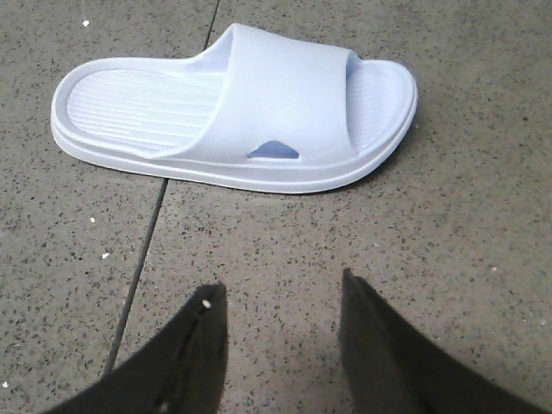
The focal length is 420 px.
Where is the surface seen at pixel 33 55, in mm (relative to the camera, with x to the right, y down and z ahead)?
(-196, -115, 349)

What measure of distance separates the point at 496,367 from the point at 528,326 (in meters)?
0.029

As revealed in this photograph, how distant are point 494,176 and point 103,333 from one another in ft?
0.818

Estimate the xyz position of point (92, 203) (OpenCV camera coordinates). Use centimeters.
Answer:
(-11.5, 0.5, 27.2)

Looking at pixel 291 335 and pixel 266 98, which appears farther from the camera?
pixel 266 98

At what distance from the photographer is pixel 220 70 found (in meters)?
0.296

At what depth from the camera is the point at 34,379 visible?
0.217 m

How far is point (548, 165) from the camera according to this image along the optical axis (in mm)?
273

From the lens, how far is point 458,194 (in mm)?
265

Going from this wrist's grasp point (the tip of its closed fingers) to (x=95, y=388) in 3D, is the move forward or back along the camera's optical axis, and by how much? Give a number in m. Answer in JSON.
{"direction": "back", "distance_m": 0.047}

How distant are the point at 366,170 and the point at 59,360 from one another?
0.653 ft

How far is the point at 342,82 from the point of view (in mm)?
262

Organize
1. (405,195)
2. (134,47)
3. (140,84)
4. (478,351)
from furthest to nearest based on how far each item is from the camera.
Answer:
(134,47)
(140,84)
(405,195)
(478,351)

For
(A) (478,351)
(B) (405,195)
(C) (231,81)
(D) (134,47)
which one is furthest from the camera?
(D) (134,47)

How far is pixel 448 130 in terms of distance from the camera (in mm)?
292

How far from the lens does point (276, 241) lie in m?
0.254

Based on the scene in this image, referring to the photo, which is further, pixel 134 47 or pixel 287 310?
pixel 134 47

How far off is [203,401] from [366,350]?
0.036 metres

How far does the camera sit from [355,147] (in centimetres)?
25.5

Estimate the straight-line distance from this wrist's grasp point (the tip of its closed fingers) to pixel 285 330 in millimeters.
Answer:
115

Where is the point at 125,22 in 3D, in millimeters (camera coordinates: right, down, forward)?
(-127, -149, 368)

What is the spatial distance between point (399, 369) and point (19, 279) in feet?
0.795

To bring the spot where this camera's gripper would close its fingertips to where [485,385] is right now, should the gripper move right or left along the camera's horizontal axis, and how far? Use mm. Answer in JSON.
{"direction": "right", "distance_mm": 30}

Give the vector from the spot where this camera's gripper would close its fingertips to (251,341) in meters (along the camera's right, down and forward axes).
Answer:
(-0.014, 0.044, 0.106)

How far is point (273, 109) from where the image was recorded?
0.247 m

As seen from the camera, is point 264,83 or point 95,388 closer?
point 95,388

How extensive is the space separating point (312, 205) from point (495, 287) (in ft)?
0.363
